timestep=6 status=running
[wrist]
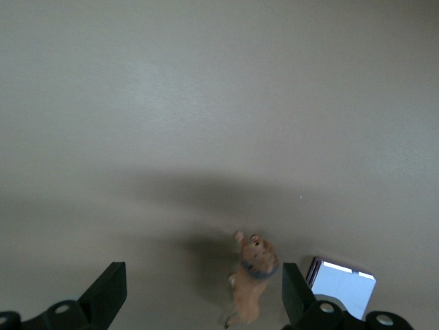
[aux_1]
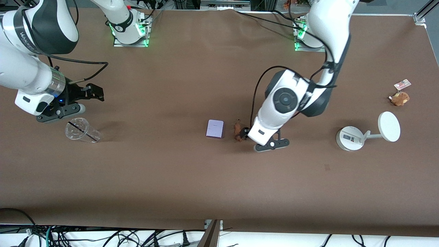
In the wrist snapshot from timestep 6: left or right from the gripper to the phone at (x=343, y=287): right
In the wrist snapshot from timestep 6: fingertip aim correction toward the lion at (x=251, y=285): 4 centimetres to the right, 5 centimetres down
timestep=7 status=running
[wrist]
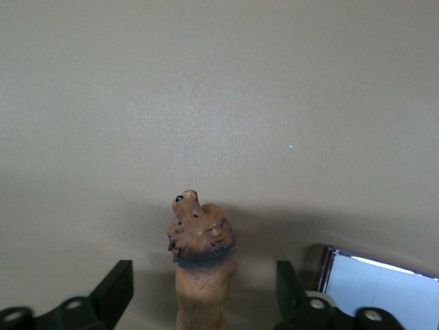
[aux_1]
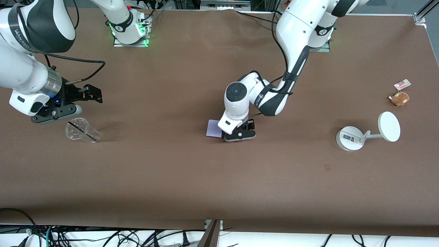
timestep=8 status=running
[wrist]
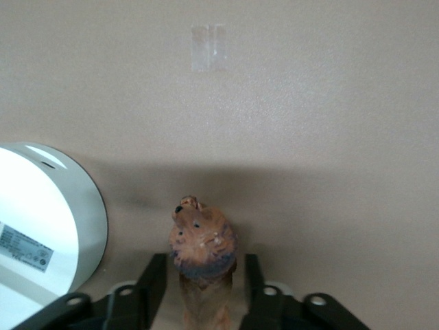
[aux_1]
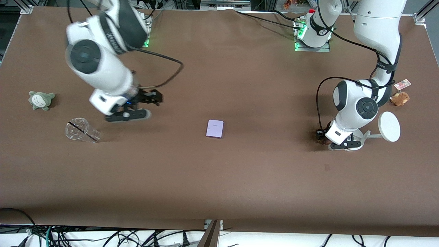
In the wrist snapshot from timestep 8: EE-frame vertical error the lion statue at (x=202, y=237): 4 centimetres up
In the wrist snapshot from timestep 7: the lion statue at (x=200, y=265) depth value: 12 centimetres
